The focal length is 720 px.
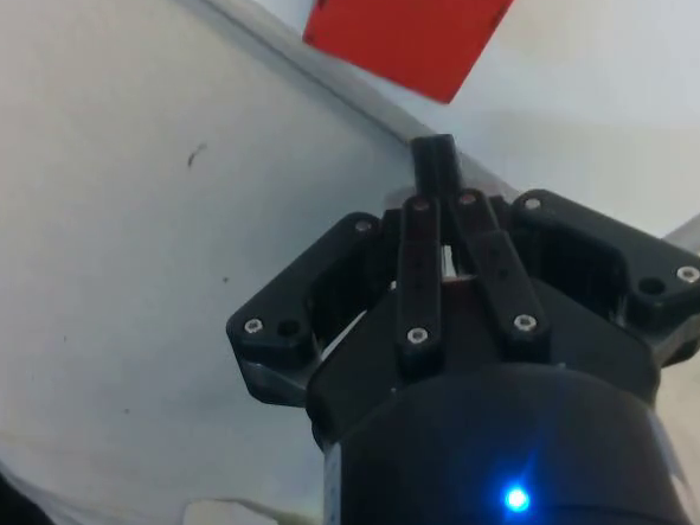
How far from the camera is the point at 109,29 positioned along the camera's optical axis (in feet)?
0.937

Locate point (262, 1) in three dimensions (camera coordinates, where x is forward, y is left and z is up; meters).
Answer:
(0.265, 0.032, 0.095)

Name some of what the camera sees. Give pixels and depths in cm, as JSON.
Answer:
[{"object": "cube", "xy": [413, 26], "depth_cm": 20.7}]

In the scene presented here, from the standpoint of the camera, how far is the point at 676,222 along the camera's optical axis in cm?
31.5

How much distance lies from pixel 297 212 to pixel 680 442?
275 millimetres

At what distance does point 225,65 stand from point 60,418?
0.297 metres

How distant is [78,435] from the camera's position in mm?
491

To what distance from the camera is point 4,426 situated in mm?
491

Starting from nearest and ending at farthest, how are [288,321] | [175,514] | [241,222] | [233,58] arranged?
[288,321]
[233,58]
[241,222]
[175,514]

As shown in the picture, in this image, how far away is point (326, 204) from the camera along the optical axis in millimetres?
336

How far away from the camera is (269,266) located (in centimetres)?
36.8

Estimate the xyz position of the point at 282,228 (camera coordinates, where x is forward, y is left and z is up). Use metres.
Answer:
(0.349, 0.033, 0.017)

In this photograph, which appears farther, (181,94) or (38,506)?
(38,506)

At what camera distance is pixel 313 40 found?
8.42 inches

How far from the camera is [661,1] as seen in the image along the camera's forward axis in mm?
252

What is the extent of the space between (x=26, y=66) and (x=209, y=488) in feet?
1.097

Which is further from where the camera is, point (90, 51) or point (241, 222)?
point (241, 222)

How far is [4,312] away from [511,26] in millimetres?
314
